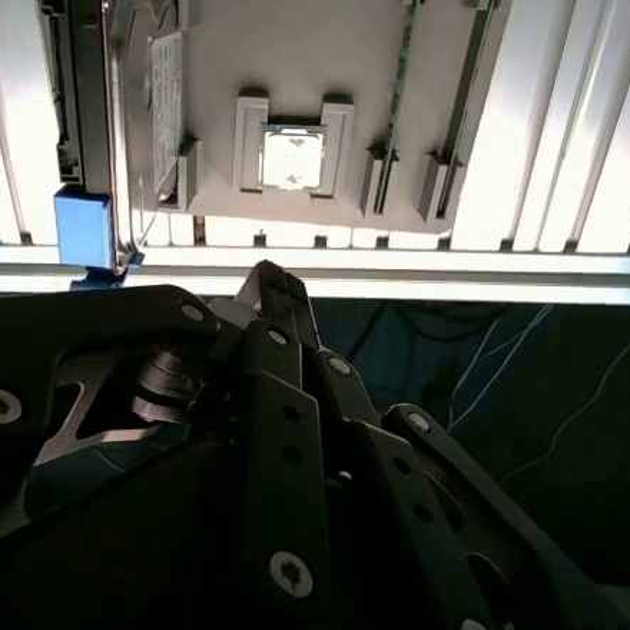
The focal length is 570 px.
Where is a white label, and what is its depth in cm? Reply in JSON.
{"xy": [168, 49], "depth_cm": 25.6}
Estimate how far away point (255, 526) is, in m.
0.070
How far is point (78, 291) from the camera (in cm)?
10.5
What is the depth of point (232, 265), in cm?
38.7
